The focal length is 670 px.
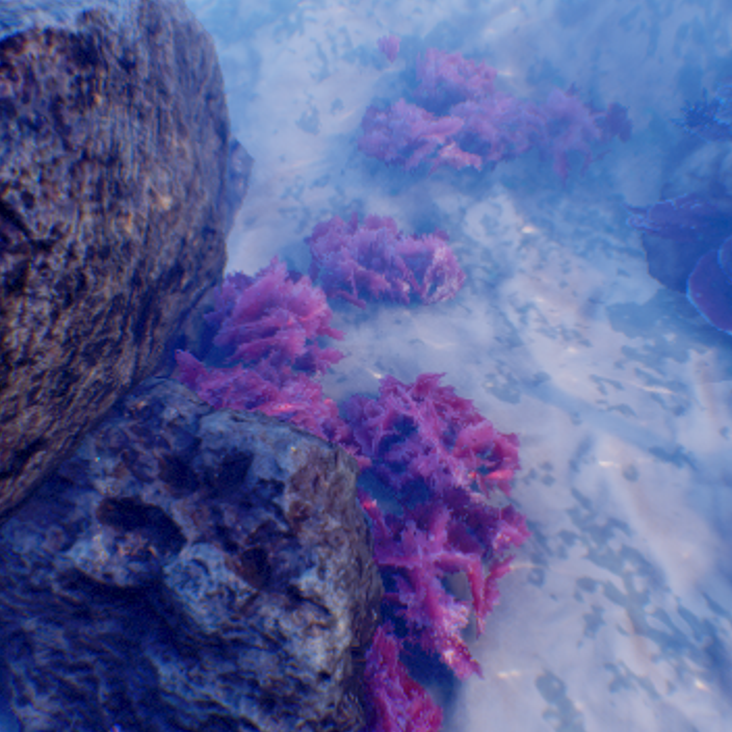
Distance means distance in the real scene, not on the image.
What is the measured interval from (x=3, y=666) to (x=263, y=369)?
9.30ft

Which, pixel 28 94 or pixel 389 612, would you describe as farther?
pixel 389 612

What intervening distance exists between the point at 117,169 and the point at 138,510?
1794 millimetres

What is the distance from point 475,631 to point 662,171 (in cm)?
681

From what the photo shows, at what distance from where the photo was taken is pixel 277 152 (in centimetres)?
948

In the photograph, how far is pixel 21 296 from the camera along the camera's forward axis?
2.80 metres

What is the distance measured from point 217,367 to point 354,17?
6898 millimetres

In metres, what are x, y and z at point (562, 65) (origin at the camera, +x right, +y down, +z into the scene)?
(2.85, -4.33, 9.49)

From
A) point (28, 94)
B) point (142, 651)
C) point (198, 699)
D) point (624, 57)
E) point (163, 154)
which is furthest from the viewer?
point (624, 57)

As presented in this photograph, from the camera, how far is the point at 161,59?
4303mm

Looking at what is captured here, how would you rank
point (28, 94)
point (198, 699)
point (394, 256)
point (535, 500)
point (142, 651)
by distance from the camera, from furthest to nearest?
point (394, 256) → point (535, 500) → point (142, 651) → point (198, 699) → point (28, 94)

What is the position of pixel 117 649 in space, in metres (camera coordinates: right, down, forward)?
(-1.30, 1.50, 3.56)

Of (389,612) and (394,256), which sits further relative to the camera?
(394,256)

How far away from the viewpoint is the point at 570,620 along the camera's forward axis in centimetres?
454

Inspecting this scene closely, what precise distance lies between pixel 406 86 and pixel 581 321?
4660 mm

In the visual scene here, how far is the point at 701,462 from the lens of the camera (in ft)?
18.7

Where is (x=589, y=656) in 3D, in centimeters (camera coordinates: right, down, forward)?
(149, 192, 435)

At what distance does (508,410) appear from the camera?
610cm

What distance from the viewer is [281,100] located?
987cm

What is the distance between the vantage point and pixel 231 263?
7.75 m

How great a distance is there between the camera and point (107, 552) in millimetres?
3480

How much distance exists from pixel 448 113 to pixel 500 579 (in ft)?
20.9
